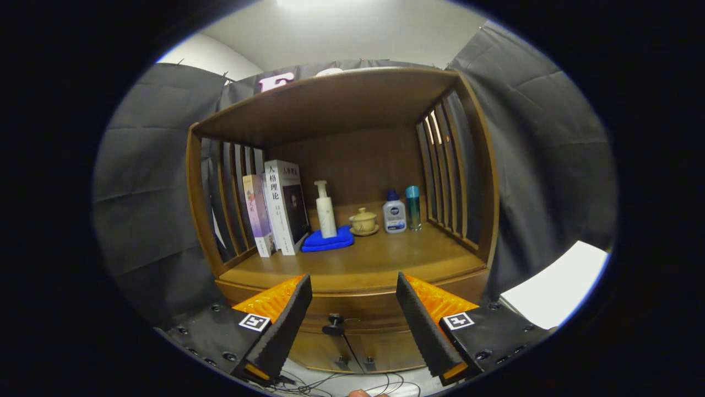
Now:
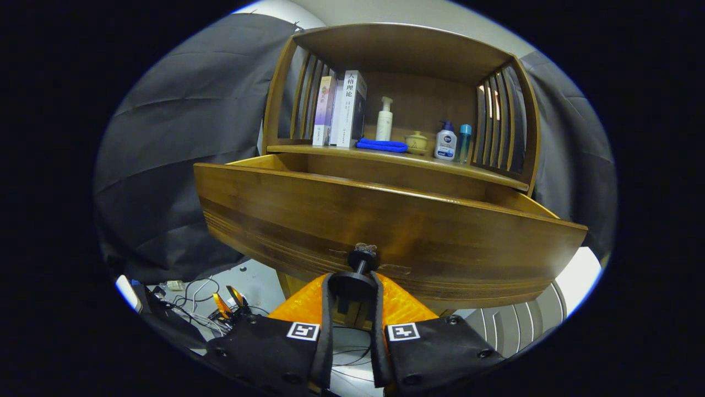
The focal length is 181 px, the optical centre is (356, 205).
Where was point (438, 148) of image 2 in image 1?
[387, 223]
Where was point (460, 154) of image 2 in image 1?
[412, 220]
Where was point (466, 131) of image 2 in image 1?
[413, 195]
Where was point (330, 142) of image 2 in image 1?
[277, 248]
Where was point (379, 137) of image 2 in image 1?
[323, 229]
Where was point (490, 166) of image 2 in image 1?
[446, 229]
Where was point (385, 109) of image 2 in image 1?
[322, 195]
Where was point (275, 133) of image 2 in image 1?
[221, 262]
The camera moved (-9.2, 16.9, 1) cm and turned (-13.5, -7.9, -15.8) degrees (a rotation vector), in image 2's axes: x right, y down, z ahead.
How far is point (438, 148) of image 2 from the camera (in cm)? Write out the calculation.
Match in image 1: (387, 223)
Lens distortion: too large to triangulate
Depth: about 47.3 cm
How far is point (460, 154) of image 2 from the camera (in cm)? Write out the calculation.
Match in image 1: (412, 220)
Lens distortion: too large to triangulate
Depth: about 46.8 cm
